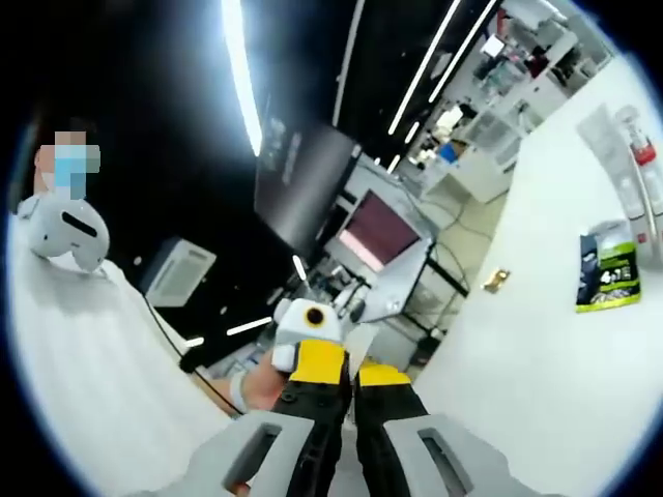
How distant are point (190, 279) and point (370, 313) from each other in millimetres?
2511

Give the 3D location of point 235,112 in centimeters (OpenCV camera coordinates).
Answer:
(-112.4, -150.5, 166.3)

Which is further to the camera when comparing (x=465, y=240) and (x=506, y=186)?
(x=465, y=240)

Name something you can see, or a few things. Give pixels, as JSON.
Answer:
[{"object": "sachet", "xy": [611, 274]}, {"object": "red-capped bottle", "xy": [640, 155]}]

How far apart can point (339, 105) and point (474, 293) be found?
3.211m

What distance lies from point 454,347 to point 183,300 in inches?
118.92

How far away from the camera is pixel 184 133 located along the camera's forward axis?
135.6cm

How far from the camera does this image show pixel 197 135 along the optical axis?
1494 millimetres

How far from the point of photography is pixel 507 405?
0.181 m

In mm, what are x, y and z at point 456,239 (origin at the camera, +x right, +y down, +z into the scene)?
(1529, -272, 2759)

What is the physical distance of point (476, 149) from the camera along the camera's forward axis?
6.278 feet

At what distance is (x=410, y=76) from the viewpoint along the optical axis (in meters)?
3.273

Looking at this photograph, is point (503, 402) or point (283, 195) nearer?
point (503, 402)

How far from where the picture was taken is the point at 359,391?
0.079 m

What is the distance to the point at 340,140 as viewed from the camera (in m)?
0.484

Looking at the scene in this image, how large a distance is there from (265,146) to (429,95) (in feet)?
18.498

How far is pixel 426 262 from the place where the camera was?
22.78 inches

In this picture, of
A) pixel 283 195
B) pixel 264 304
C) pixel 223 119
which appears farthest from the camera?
pixel 264 304
